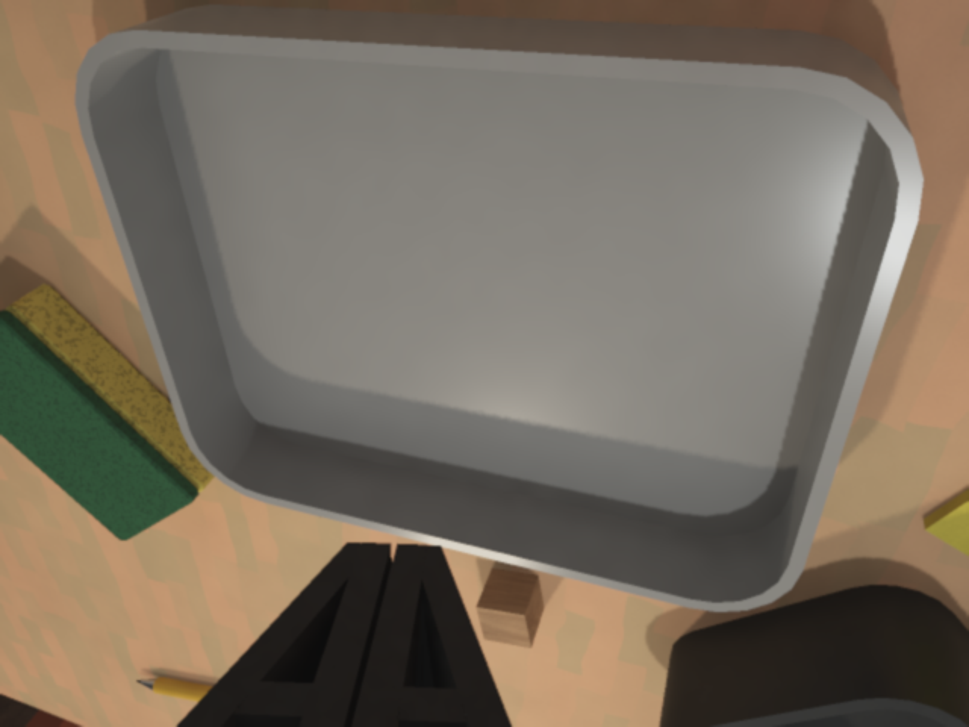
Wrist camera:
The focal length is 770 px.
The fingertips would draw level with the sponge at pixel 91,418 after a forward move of 7.3 inches.
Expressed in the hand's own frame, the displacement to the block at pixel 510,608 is 0.7 inches to the right, 5.3 inches down and 6.3 inches forward.
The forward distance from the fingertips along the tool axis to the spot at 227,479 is 6.5 inches.
